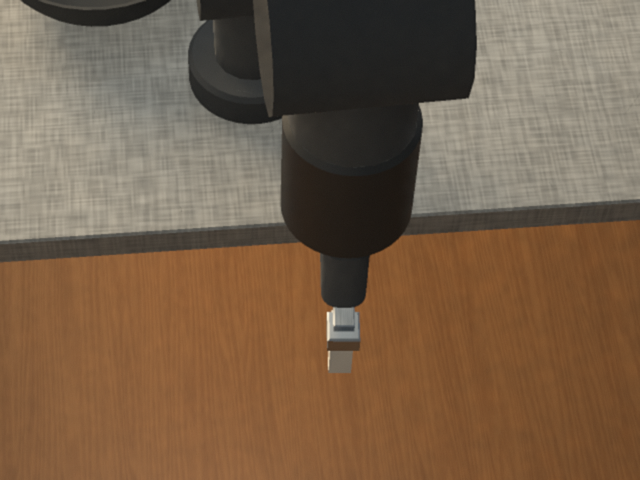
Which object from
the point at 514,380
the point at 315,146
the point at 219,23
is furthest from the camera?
the point at 514,380

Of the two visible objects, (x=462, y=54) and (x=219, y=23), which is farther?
(x=219, y=23)

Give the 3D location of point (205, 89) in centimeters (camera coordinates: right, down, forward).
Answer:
(-9.6, -12.6, 141.4)

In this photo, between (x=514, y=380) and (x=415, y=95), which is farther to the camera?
(x=514, y=380)

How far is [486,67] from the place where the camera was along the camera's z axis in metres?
1.48

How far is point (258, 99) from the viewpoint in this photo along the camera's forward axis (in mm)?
1405

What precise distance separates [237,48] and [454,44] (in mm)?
667

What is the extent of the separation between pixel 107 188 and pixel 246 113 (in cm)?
13.2

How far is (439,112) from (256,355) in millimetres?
763

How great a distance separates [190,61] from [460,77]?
0.71 meters

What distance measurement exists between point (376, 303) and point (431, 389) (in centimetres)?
14.3

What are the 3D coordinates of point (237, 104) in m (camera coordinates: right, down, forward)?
(-0.069, -0.113, 1.407)

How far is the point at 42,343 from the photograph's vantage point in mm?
2142

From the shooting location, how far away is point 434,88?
2.462 ft

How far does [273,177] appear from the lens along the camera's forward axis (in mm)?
1402

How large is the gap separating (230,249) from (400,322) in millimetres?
247

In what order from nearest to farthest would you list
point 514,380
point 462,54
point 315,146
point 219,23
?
1. point 462,54
2. point 315,146
3. point 219,23
4. point 514,380

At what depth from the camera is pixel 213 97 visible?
141.4 centimetres

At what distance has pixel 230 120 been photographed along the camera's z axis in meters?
1.43

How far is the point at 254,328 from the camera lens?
2164mm

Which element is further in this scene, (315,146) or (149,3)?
(149,3)

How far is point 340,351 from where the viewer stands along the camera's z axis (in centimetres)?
93.2

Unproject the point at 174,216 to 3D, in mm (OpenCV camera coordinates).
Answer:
(-118, -19, 1376)
